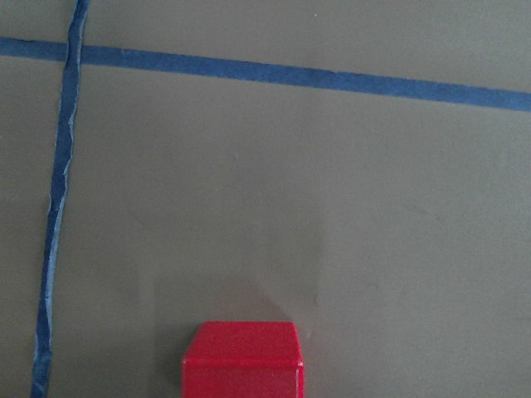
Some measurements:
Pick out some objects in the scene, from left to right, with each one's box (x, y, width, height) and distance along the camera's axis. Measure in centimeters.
1. blue tape: [0, 38, 531, 74], 20.4 cm
2. blue tape: [24, 0, 65, 398], 20.4 cm
3. red block: [183, 322, 121, 76], 15.8 cm

